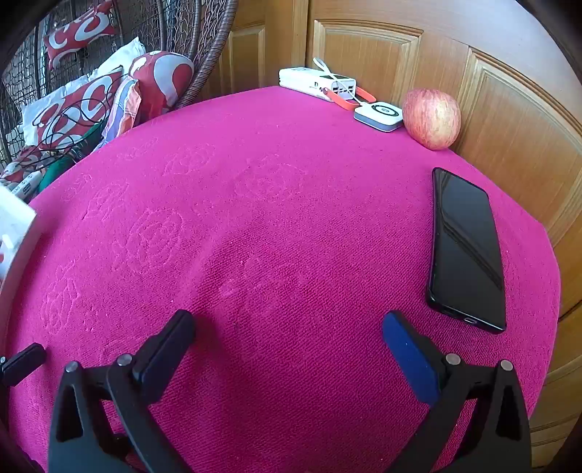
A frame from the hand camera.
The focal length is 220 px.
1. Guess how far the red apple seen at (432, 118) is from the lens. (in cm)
Roughly 19.3 cm.
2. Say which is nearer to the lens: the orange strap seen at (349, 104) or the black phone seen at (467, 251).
The black phone.
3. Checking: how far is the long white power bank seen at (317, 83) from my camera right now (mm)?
Roughly 310 mm.
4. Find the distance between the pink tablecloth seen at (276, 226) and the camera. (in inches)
Roughly 6.0 in.
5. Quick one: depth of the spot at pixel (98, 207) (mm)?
Roughly 168 mm.
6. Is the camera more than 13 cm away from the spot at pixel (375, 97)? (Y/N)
Y.
